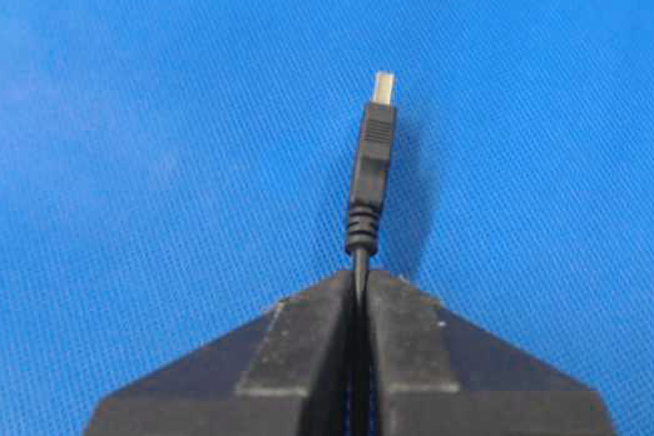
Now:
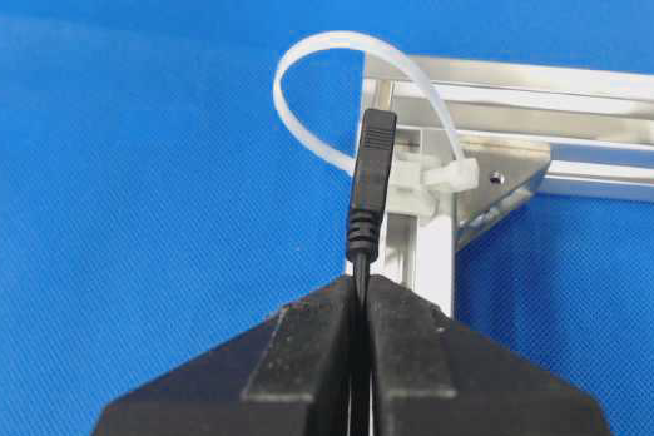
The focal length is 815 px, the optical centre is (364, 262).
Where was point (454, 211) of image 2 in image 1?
out of view
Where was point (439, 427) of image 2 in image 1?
on the gripper
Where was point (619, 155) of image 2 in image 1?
out of view
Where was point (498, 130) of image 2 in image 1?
out of view
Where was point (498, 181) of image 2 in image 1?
out of view
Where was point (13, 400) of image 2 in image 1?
[579, 141]
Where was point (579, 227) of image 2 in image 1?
out of view
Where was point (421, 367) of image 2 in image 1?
on the gripper
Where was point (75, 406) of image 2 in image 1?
[648, 161]
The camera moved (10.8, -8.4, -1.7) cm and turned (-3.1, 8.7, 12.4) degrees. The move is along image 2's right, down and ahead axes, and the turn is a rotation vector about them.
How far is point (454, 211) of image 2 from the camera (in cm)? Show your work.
Same point in image 1: out of view, so can't triangulate
Estimated depth ≈ 21.7 cm
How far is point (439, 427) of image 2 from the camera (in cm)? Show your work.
Same point in image 1: it moves with the camera, so can't triangulate
Estimated depth ≈ 8.6 cm
